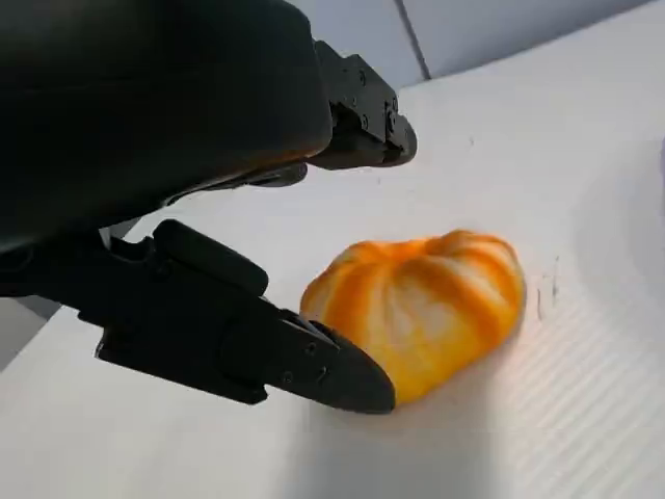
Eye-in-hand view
Query: From where the camera stands, is the bread at (426, 306) or the point at (248, 225) closer?
Result: The bread at (426, 306).
Query: How far back from the lens is the point at (576, 151)? Answer in inches.
Result: Its depth is about 9.7 in.
Query: The point at (337, 207) vs the point at (500, 291): is the first one farther from the camera?
Result: yes
Query: Looking at this photo, what's the depth of the point at (470, 80)? Answer in inches.
Result: Depth: 15.3 in.
Query: Which of the point at (314, 237) and the point at (520, 238) is at the front, depth-wise?
Result: Looks like the point at (520, 238).
